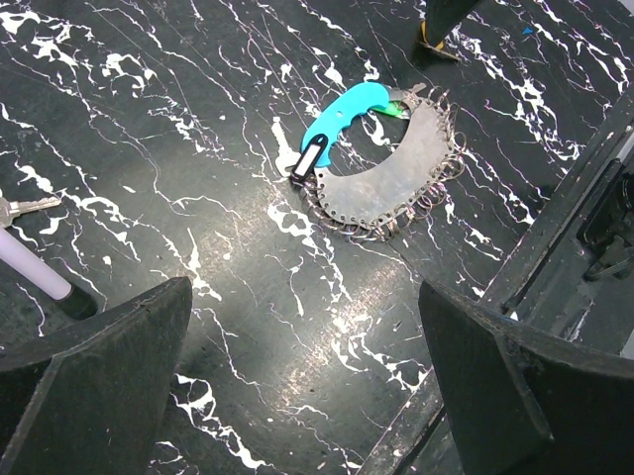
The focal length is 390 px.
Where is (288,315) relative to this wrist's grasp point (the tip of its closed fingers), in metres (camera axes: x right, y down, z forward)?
(-0.015, 0.043, 0.172)

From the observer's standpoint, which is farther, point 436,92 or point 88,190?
point 436,92

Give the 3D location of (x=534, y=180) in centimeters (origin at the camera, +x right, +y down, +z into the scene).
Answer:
(24.5, -6.6, 42.0)

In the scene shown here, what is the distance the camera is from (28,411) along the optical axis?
0.06m

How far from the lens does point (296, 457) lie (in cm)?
29.8

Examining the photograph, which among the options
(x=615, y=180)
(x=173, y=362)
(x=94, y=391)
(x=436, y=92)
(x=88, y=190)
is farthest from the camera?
(x=615, y=180)

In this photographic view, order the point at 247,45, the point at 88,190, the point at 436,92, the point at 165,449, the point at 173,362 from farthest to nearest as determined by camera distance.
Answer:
the point at 436,92 > the point at 247,45 > the point at 88,190 > the point at 165,449 > the point at 173,362

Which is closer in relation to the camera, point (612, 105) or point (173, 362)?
point (173, 362)

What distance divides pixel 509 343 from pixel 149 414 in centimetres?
9.8

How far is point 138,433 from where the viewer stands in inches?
4.11

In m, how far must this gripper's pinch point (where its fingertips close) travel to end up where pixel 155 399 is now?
0.06

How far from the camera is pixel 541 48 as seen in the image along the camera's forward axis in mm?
469

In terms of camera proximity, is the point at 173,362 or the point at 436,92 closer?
the point at 173,362

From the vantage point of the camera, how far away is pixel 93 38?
334 mm

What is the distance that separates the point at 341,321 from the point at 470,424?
230 mm

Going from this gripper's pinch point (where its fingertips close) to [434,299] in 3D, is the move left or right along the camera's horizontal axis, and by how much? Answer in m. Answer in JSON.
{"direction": "right", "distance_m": 0.045}

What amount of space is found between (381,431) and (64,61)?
1.338ft

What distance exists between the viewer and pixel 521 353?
0.08m

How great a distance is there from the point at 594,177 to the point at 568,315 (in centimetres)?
17.2

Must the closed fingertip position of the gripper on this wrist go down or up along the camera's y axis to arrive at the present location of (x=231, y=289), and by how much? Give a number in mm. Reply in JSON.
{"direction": "down", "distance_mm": 21}

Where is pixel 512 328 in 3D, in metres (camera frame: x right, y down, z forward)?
(0.050, 0.021, 0.094)

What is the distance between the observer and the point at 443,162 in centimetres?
38.1

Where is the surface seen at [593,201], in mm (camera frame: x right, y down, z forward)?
(324, -45, 437)

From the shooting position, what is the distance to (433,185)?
38.3 centimetres

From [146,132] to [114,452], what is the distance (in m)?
0.29

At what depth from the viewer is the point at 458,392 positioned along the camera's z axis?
0.366 feet

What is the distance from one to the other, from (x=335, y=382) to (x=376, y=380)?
0.04 m
